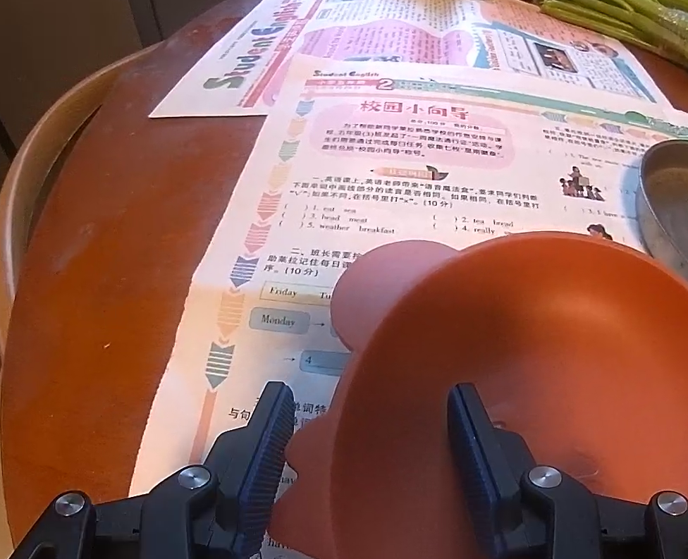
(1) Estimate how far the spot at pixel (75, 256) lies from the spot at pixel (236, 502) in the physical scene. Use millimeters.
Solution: My estimate is 172 millimeters.
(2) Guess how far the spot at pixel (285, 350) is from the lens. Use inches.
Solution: Close to 6.0 inches.
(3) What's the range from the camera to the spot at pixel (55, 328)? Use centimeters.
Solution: Its depth is about 16.7 centimeters.
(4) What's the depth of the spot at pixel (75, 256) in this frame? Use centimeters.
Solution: Somewhere near 19.1 centimeters.
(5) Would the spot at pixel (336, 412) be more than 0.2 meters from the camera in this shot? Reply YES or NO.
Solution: NO
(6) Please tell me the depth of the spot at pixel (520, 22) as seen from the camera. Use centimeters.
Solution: The depth is 32.7 centimeters.
